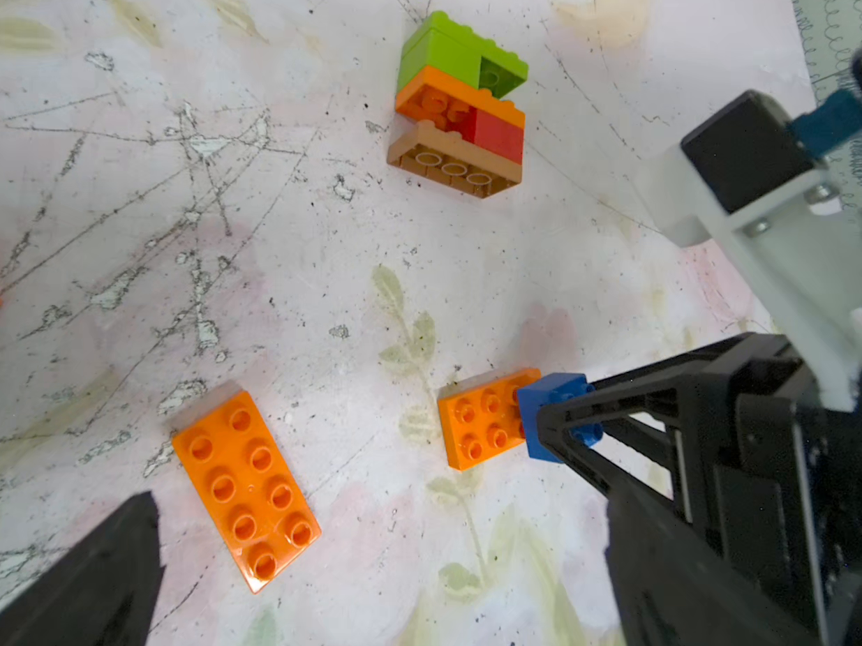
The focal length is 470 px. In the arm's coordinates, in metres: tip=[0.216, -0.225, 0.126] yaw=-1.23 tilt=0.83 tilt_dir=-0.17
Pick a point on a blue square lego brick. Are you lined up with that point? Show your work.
Blue square lego brick: pixel (560, 386)
Going straight down, the gripper lands at: (263, 450)
Offset right in the picture ≈ 0.136 m
Offset up in the picture ≈ 0.021 m
Picture right, in the arm's axes = (cos(yaw), sin(yaw)) = (cos(-1.23), sin(-1.23)) = (0.334, -0.942)
Picture up, in the arm's axes = (-sin(yaw), cos(yaw)) = (0.942, 0.334)
Move = offset right × picture right + offset up × picture up = 0.136 × (0.334, -0.942) + 0.021 × (0.942, 0.334) = (0.065, -0.121) m
Target = tip + move = (0.216, -0.225) + (0.065, -0.121) = (0.281, -0.346) m
Distance to move = √(0.065² + (-0.121)²) = 0.137 m
Lined up (within 0.02 m)? 0.137 ≥ 0.02, so no
